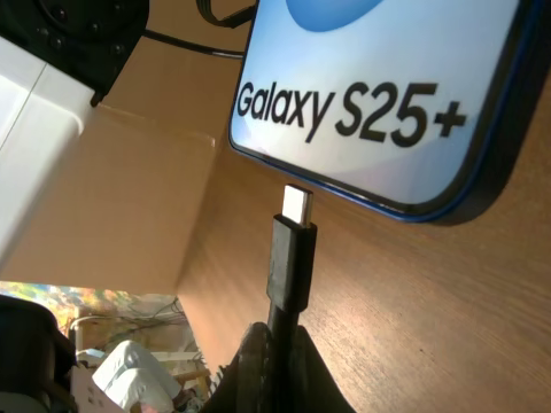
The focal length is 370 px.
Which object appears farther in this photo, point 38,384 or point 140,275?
point 140,275

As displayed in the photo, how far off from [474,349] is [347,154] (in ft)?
1.012

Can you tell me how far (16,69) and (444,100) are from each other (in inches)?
7.73

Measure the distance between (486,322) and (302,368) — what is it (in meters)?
0.289

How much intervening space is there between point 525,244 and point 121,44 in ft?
1.008

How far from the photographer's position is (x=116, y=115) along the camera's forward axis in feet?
2.490

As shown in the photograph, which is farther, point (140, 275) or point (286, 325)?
point (140, 275)

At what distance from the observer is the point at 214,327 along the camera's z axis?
71.5 centimetres

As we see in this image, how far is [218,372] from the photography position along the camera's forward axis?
0.643 m

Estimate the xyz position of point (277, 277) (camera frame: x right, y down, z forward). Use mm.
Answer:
(1, 18, 93)

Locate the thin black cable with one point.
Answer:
[288,258]

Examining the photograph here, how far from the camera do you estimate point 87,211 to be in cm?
80.1

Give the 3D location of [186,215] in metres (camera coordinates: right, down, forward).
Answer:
(-0.210, 0.021, 0.890)

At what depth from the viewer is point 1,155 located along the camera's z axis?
7.43 inches

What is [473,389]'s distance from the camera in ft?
0.965

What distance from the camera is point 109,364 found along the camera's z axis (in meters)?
1.704

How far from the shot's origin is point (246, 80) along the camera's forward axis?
0.315 feet

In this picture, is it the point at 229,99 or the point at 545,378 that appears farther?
the point at 229,99
